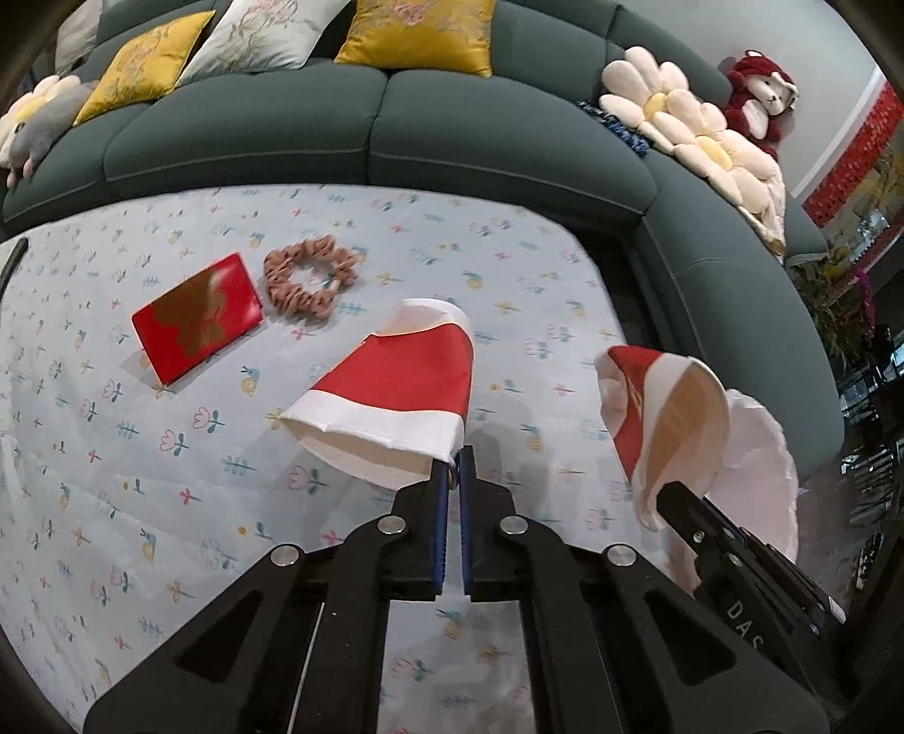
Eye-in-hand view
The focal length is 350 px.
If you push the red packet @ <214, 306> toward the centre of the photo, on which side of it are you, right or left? Left.
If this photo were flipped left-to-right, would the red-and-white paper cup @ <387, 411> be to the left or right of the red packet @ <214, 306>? Left.
